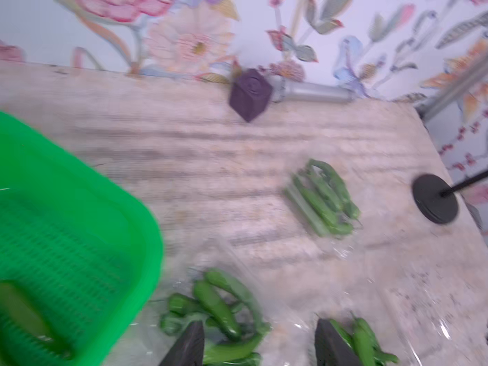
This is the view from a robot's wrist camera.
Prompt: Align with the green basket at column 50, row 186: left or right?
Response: left

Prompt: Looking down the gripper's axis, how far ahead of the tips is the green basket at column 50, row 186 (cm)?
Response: 17.8

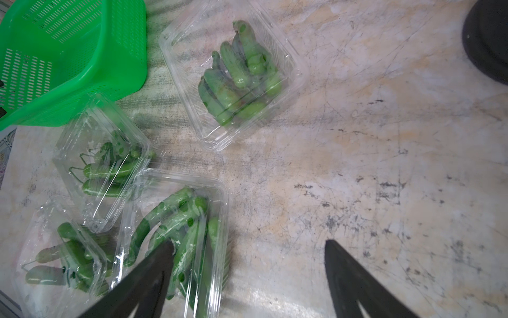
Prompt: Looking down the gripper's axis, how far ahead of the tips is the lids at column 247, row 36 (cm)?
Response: 19.5

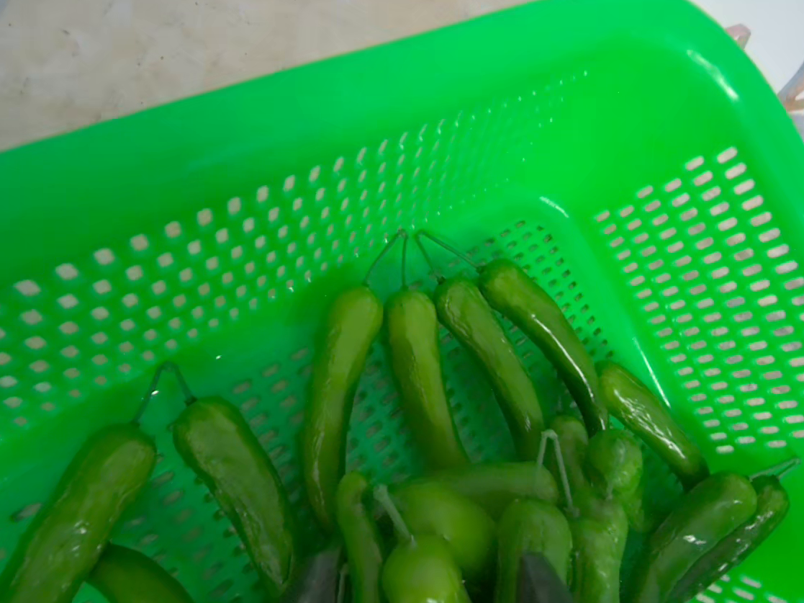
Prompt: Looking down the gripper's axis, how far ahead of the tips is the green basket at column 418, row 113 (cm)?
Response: 8.1

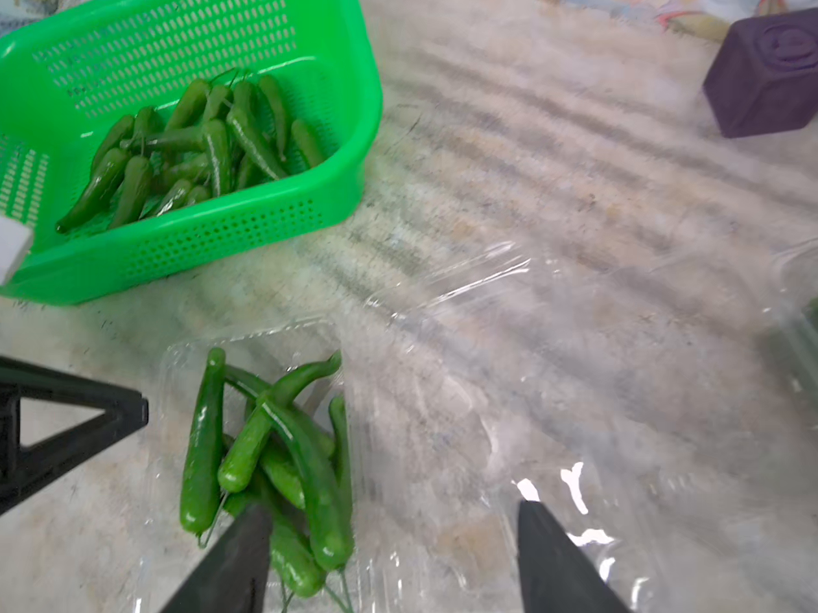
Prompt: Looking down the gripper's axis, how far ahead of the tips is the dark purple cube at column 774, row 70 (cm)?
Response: 27.0

